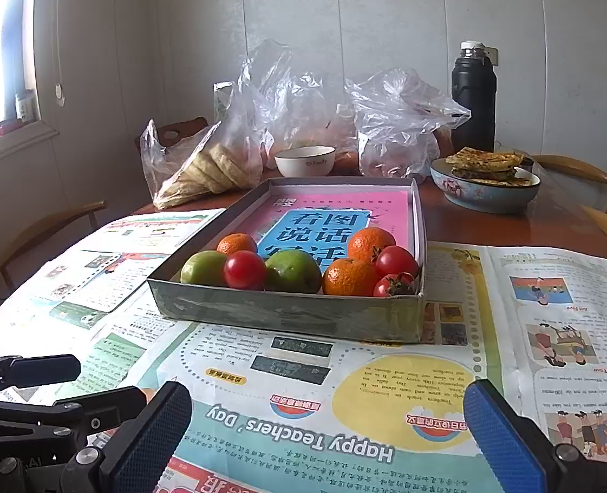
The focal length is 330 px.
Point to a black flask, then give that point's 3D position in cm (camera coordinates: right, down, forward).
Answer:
[472, 96], at (34.4, -32.9, 58.4)

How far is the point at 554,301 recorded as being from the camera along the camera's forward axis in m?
0.237

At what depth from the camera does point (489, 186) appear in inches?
15.51

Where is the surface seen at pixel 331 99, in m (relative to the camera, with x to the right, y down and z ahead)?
(0.049, -0.283, 0.591)

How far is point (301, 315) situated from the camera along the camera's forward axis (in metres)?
0.229

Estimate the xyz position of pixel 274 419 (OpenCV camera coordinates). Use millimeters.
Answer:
(-18, 99, 173)

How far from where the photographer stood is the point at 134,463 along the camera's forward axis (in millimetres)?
63

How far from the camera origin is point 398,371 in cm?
19.8

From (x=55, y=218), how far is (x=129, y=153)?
484 millimetres

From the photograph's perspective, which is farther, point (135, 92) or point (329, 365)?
point (135, 92)

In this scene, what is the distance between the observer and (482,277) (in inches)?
11.23

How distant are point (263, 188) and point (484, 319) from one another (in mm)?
371

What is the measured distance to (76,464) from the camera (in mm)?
54

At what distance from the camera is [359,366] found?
0.207 meters

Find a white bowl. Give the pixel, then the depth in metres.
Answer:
(305, 160), 0.571 metres

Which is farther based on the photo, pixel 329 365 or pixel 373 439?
pixel 329 365

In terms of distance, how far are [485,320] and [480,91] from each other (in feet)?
1.854

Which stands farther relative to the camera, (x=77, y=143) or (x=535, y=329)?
(x=77, y=143)

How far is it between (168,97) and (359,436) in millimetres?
1642
